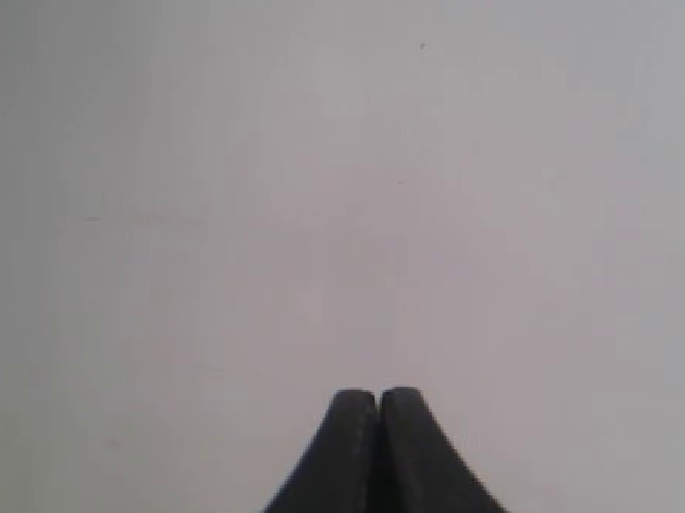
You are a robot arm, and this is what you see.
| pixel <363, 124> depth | 0.611 metres |
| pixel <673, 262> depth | 0.570 metres |
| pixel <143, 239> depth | 0.705 metres |
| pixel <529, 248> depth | 0.600 metres |
